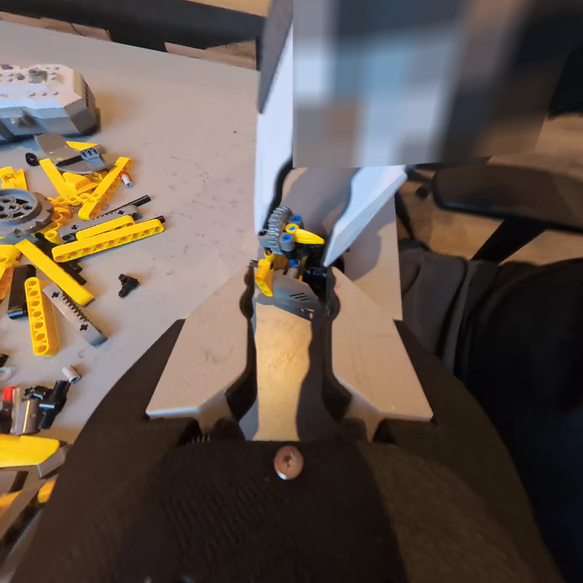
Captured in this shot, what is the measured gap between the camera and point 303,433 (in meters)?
0.15

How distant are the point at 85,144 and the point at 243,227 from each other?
0.541ft

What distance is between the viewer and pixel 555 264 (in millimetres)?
254

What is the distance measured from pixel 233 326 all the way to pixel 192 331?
0.01 m

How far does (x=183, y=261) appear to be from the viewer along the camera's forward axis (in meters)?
0.19

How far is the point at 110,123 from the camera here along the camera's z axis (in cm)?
24.5

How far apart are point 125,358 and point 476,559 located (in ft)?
0.58

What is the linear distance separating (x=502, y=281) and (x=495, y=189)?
0.428 feet

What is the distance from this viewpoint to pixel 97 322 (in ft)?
0.53

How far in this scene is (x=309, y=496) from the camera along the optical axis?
4.5 cm

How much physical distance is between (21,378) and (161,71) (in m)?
0.35

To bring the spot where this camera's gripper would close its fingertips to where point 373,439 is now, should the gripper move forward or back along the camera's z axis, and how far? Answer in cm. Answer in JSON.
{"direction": "back", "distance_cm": 8.5}

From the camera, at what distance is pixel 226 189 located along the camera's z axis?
0.22 metres

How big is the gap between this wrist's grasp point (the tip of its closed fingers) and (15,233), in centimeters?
18.6

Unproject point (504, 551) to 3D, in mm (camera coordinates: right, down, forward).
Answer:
(34, 42, 40)

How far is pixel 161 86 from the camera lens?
11.04 inches

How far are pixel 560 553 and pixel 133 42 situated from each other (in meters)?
0.69

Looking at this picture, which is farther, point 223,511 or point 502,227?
point 502,227

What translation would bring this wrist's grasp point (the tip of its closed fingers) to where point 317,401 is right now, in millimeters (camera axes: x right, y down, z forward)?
(16, 85, 2)

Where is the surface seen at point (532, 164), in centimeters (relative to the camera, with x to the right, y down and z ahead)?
(142.8, -75.5, 144.9)

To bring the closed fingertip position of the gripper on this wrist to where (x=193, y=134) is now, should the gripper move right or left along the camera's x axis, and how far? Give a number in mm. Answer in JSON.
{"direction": "left", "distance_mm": 101}

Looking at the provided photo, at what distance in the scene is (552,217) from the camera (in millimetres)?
302

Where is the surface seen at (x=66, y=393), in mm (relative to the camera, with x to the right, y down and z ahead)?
(-130, 59, 142)

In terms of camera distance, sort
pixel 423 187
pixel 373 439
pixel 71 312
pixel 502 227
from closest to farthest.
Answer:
pixel 373 439, pixel 71 312, pixel 502 227, pixel 423 187

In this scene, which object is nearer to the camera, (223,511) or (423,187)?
(223,511)

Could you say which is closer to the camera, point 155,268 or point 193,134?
point 155,268

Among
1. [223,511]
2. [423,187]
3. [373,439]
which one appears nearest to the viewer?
[223,511]
